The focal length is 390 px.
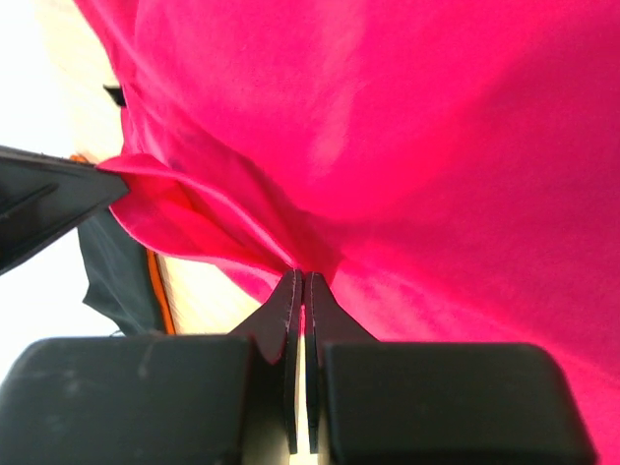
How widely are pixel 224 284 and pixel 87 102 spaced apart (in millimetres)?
245

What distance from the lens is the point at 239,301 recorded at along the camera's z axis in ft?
0.990

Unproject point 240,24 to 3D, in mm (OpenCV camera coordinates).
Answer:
(-29, -88, 161)

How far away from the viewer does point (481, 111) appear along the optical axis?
0.111 meters

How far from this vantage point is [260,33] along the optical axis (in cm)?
15.7

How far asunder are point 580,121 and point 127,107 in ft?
0.939

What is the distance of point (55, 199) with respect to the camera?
0.660 ft

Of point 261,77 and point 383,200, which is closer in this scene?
point 383,200

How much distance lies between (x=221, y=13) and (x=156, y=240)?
0.122m

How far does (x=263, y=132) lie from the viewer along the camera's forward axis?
0.571 ft

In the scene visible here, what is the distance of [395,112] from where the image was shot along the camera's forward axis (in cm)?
12.9

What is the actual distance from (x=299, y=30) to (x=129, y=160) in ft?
0.438

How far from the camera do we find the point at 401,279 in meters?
0.153

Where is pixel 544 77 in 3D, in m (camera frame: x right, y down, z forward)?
(0.061, -0.040, 0.098)

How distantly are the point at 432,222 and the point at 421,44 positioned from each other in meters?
0.057

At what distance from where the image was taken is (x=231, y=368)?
0.113 ft

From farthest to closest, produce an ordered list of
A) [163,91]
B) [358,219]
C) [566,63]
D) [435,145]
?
[163,91]
[358,219]
[435,145]
[566,63]

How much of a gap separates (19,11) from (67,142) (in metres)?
0.149

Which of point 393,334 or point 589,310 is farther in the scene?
point 393,334

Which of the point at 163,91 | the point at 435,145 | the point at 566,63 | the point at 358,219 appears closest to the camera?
the point at 566,63

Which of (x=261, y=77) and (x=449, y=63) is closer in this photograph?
(x=449, y=63)

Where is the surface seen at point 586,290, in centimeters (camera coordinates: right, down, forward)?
(8.0, 1.7, 11.1)

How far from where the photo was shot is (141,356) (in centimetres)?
3.4
